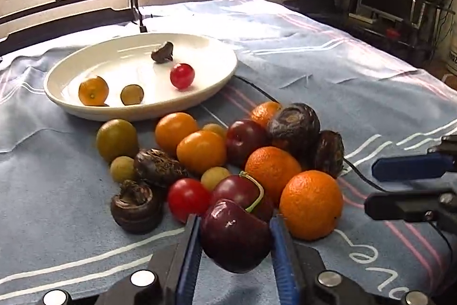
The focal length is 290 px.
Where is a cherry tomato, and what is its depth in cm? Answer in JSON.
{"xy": [189, 197], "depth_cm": 18.7}
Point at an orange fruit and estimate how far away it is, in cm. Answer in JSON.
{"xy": [310, 207], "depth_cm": 17.1}
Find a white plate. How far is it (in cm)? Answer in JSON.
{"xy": [123, 62], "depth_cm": 41.1}
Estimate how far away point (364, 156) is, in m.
0.26
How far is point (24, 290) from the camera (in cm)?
13.9
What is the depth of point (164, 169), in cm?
20.5
